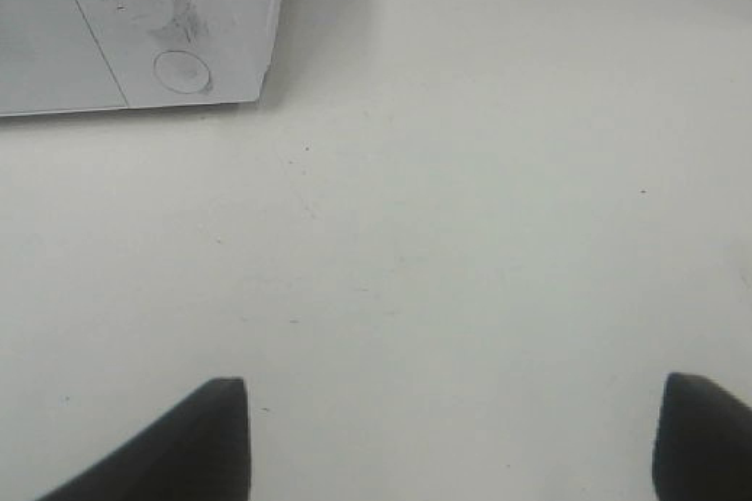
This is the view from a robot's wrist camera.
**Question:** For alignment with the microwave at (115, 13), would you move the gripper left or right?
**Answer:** left

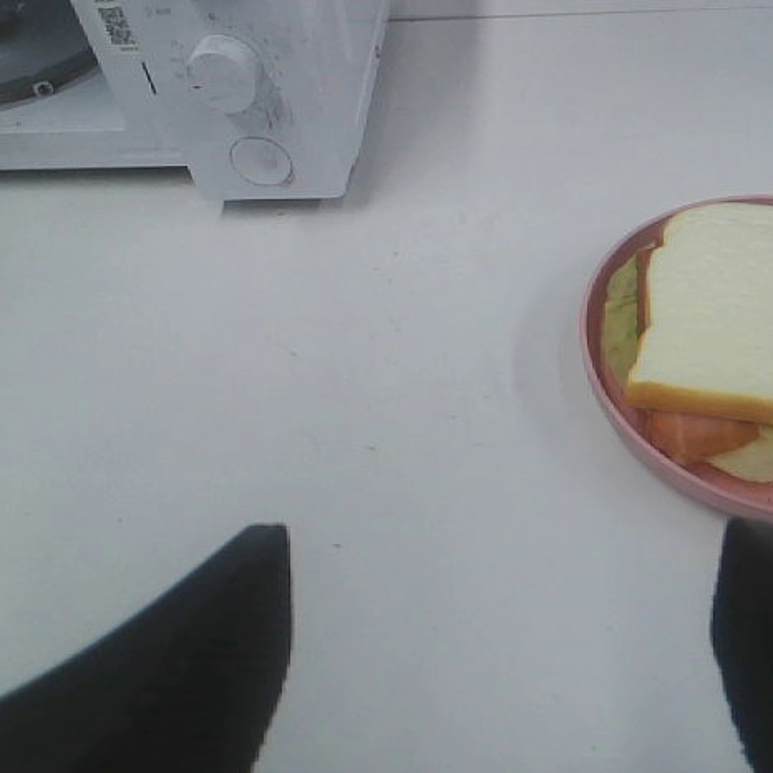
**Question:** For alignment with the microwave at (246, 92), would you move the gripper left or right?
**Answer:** left

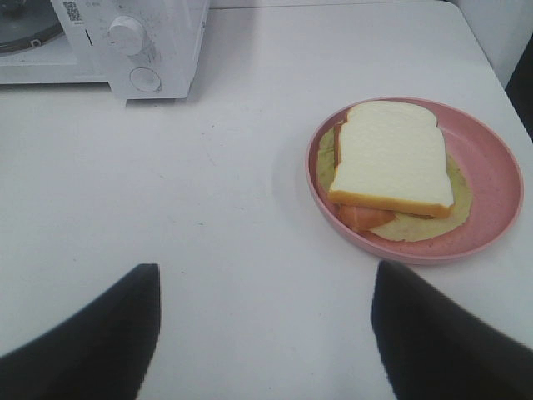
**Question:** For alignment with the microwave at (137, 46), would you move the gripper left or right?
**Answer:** left

